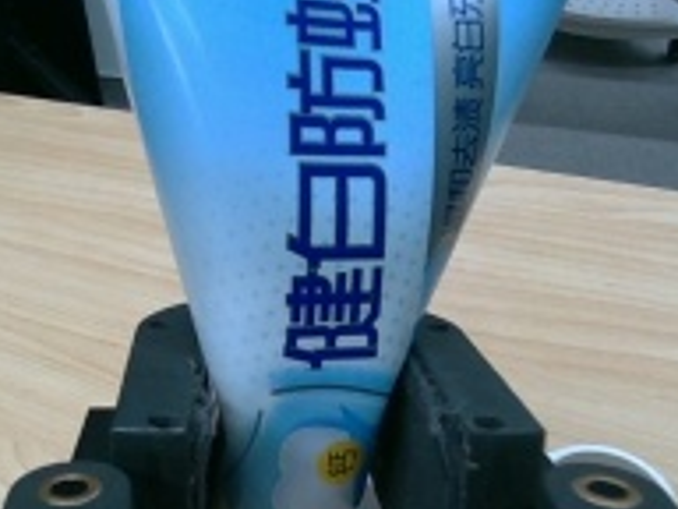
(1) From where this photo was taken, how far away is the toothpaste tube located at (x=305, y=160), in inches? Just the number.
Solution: 3.0
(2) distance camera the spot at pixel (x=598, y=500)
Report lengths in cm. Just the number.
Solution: 7.3
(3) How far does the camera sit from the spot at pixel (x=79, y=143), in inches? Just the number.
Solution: 17.2
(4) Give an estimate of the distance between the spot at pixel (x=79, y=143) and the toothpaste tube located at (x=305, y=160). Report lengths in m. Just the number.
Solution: 0.394
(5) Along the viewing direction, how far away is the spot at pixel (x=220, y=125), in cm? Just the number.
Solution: 7.6
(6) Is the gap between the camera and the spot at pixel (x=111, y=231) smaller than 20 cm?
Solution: No.
